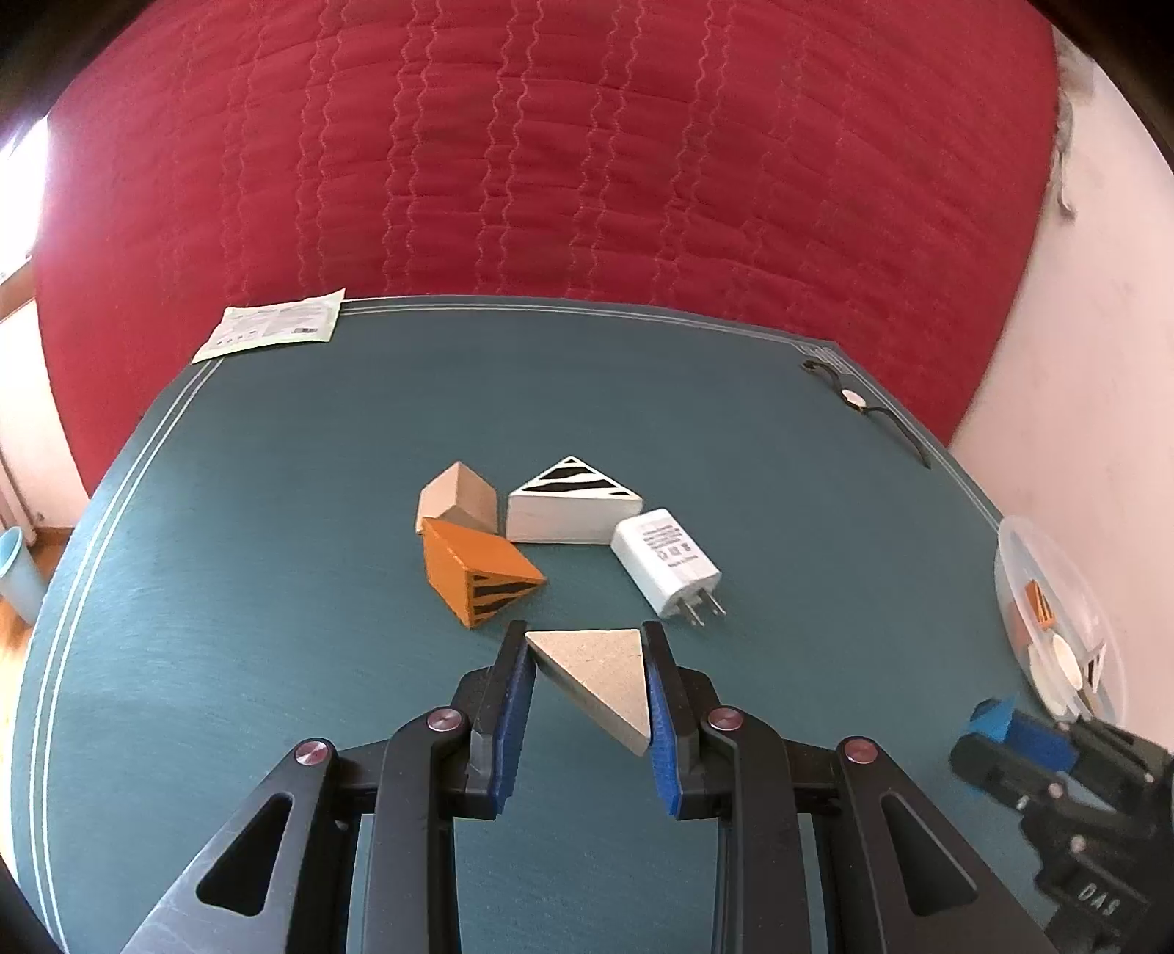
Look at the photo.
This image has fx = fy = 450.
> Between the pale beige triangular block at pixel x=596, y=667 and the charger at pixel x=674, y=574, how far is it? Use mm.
89 mm.
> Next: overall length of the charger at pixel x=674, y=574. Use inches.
1.9 in.
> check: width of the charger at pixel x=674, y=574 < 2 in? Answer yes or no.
Yes.
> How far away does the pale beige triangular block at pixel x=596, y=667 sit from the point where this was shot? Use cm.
10.0 cm.
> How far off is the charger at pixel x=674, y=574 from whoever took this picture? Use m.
0.182 m.
